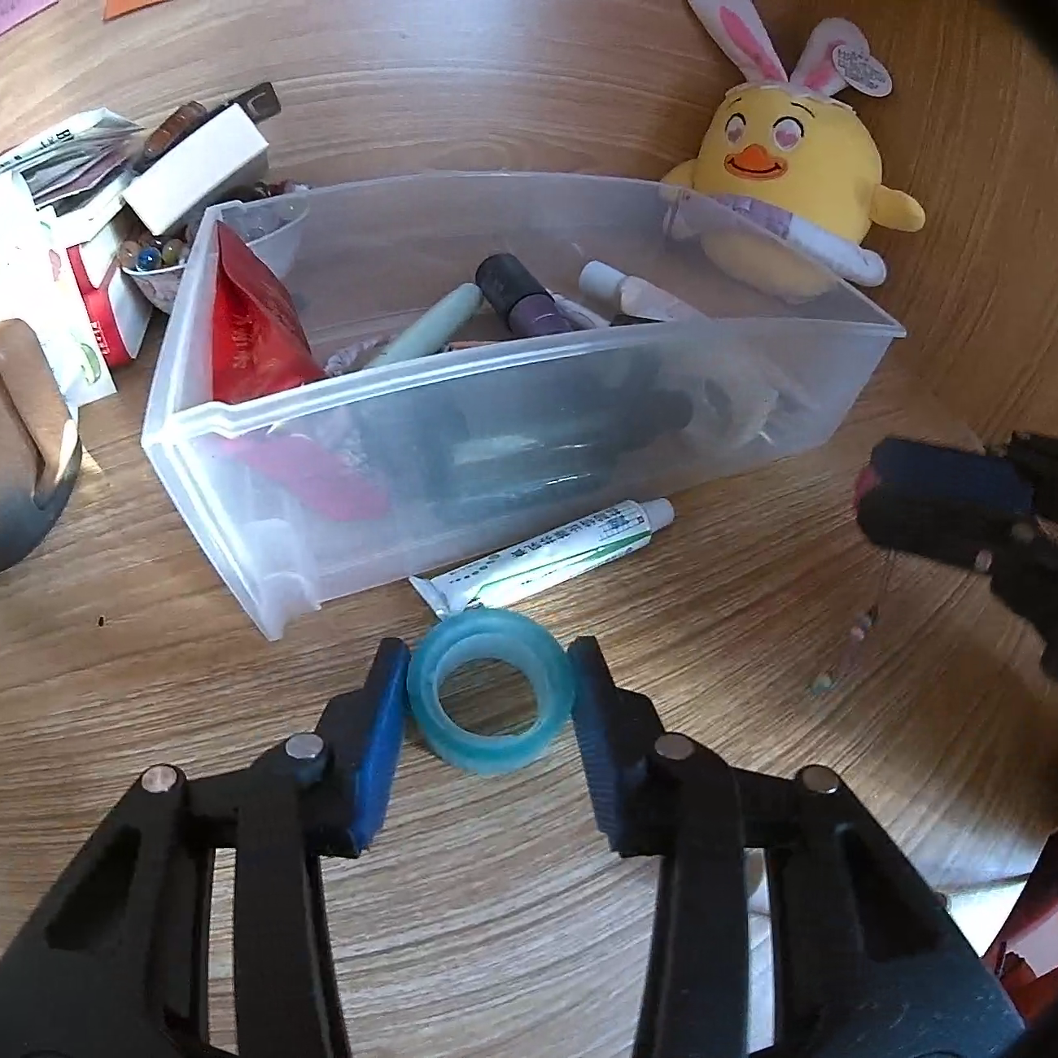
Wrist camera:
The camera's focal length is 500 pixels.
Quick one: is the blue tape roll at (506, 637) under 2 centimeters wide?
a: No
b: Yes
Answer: a
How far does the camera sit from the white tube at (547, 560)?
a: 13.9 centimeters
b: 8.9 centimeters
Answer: a
